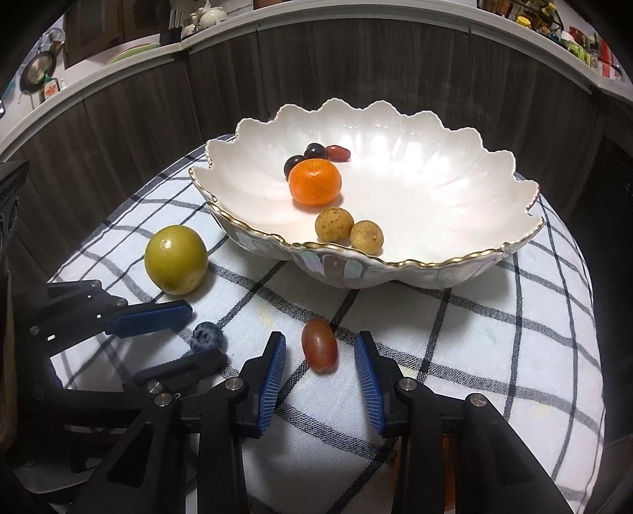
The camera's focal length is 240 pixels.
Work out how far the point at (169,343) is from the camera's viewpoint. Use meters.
0.133

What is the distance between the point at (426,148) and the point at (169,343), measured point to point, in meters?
0.316

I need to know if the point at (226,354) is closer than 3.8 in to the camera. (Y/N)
N

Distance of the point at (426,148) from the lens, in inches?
9.5

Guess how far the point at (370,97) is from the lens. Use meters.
0.517

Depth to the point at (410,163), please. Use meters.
0.252

